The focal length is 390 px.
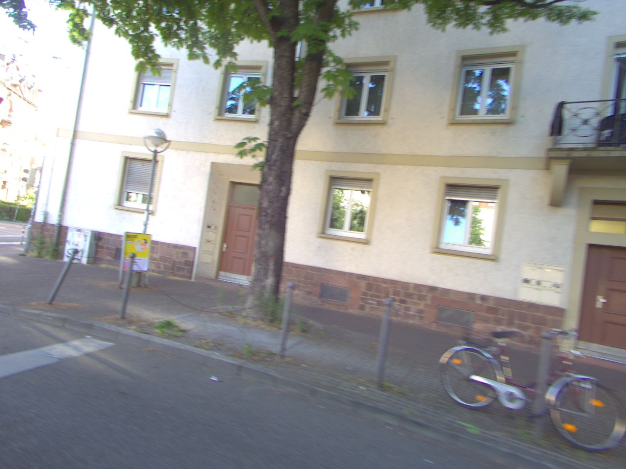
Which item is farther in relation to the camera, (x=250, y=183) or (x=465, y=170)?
(x=250, y=183)

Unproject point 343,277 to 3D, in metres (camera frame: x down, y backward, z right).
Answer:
(1.08, -10.04, 0.80)

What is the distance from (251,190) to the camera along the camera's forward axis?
13815 mm

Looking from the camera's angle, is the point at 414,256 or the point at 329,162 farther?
the point at 329,162

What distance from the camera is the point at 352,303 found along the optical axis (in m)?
9.88

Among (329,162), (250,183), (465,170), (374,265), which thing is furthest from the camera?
(250,183)

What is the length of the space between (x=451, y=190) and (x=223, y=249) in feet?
22.7

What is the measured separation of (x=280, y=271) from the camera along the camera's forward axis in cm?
711

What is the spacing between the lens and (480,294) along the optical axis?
343 inches

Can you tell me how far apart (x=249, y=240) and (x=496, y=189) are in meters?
7.03

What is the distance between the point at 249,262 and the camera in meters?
11.9

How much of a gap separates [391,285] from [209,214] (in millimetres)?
5843

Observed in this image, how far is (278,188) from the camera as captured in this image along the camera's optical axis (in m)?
6.95

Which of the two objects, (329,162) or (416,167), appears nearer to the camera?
(416,167)

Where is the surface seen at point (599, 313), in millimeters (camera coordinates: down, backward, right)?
(1556, -7811, 5851)

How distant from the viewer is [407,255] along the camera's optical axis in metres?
9.53

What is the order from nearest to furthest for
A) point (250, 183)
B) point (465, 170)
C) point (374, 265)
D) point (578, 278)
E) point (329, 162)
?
point (578, 278), point (465, 170), point (374, 265), point (329, 162), point (250, 183)

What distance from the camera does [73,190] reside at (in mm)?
12616

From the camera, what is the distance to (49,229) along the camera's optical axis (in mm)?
12581

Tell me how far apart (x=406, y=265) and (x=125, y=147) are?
370 inches

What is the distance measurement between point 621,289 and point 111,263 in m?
13.3

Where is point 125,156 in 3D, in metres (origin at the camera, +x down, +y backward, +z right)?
(-2.39, -12.36, -5.97)

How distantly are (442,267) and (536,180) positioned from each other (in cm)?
271
